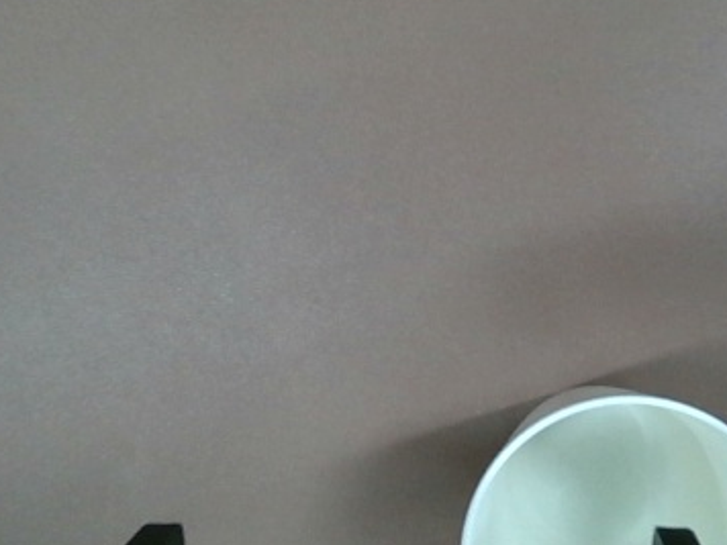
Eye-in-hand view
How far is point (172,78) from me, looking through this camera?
27.4 cm
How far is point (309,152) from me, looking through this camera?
26.7 cm
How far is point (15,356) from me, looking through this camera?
28.2 cm
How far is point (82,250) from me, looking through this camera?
27.8 cm
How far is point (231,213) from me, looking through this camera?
27.1 cm
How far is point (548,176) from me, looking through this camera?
25.4 cm
